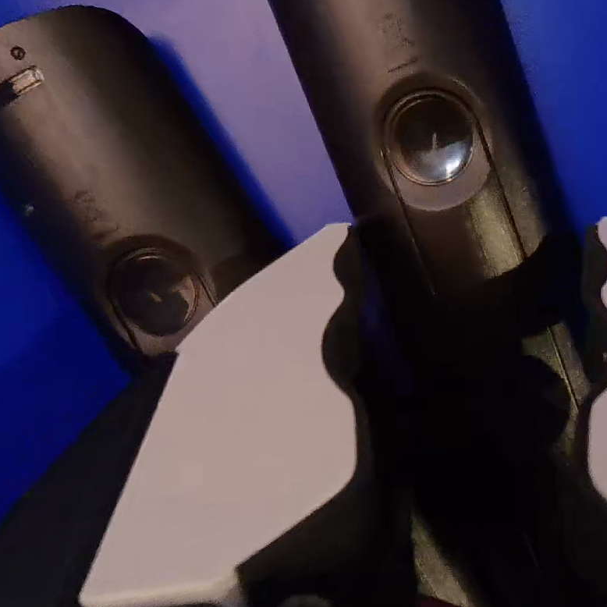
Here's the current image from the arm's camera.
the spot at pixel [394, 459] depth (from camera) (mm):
134
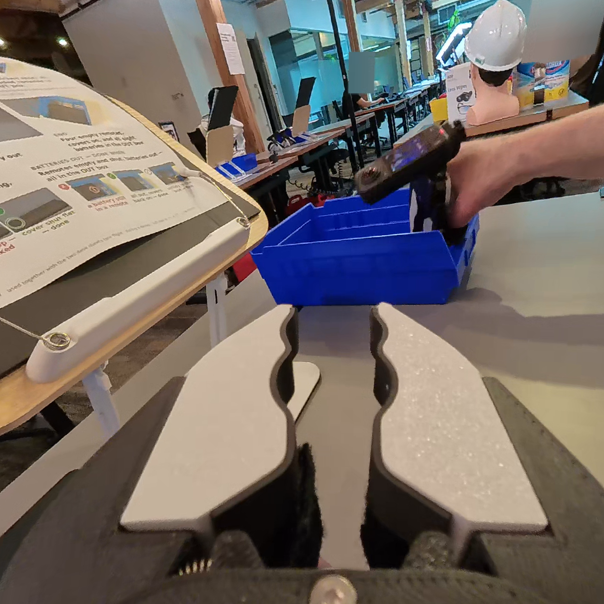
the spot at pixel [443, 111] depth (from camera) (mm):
2060
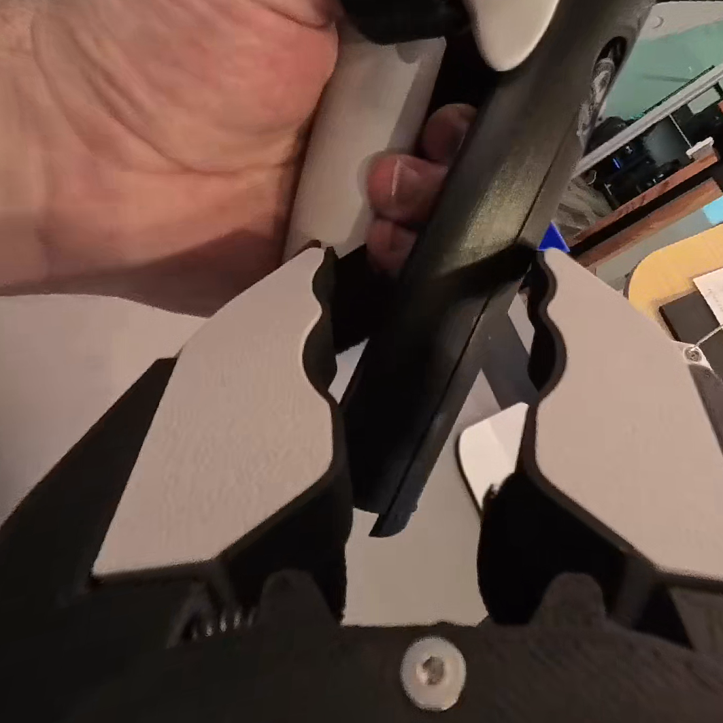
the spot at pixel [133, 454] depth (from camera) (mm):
81
